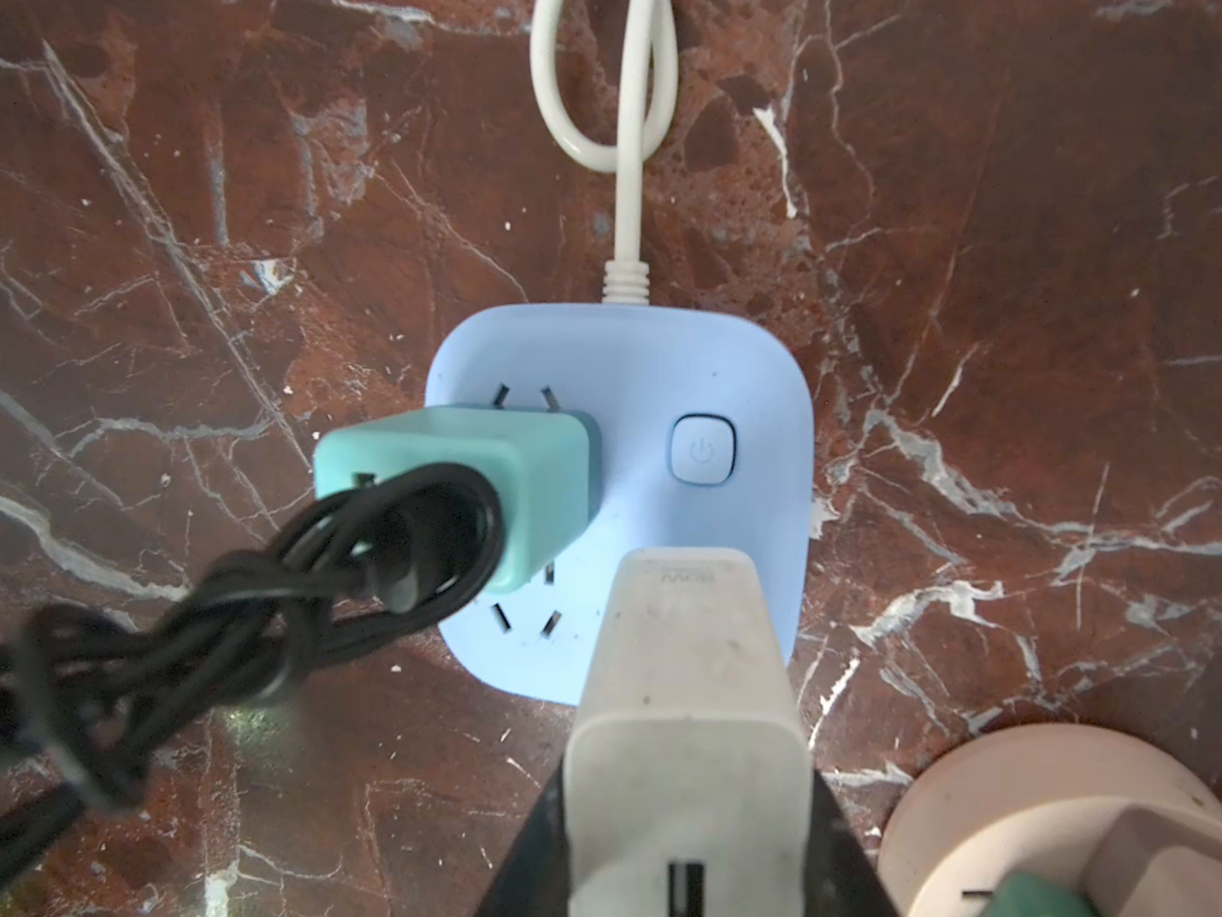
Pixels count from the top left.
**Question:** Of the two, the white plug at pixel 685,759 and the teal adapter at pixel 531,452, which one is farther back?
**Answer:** The teal adapter

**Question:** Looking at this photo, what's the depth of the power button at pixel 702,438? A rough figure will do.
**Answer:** Approximately 13 cm

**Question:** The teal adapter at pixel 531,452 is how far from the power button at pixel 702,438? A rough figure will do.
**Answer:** Approximately 4 cm

